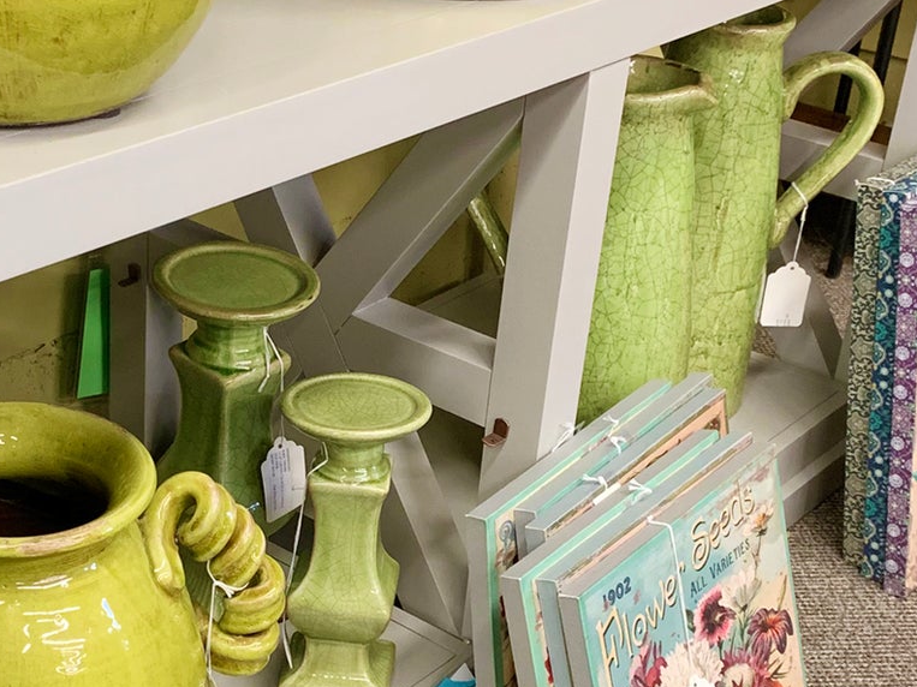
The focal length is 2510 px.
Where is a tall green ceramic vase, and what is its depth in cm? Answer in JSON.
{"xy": [35, 650], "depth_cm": 146.4}
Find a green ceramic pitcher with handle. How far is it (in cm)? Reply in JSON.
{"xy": [750, 173], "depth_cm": 201.4}
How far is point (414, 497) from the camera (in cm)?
186.1
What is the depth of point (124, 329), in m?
2.073
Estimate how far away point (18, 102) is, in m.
1.310
